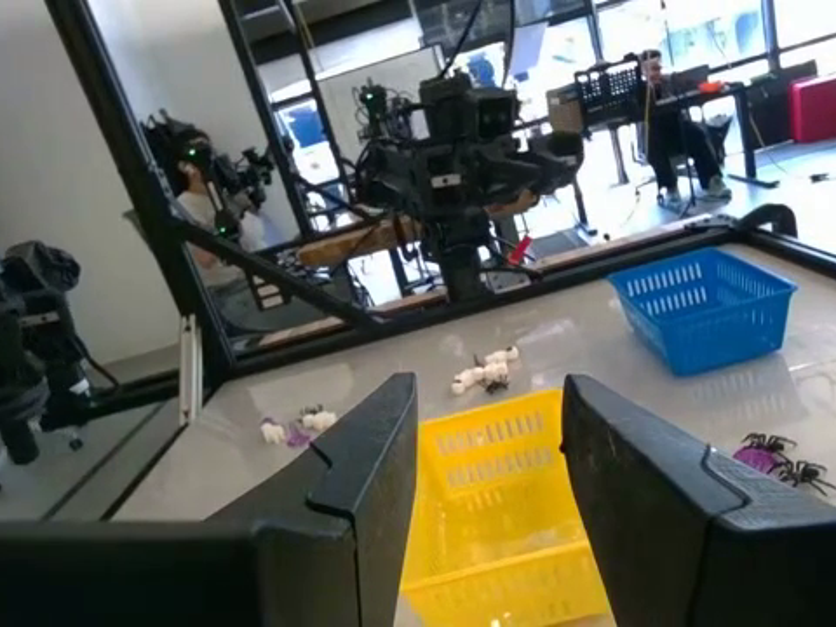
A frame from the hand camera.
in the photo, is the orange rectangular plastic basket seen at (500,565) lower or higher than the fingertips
Lower.
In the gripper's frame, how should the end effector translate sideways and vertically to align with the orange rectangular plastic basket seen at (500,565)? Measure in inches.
right: 0.5, then down: 5.5
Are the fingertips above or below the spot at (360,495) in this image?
Above.
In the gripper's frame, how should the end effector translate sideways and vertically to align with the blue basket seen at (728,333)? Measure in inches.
right: 8.2, then down: 4.6
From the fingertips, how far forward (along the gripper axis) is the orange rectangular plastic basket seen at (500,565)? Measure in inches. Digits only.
3.9
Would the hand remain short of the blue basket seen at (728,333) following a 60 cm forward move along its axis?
No.
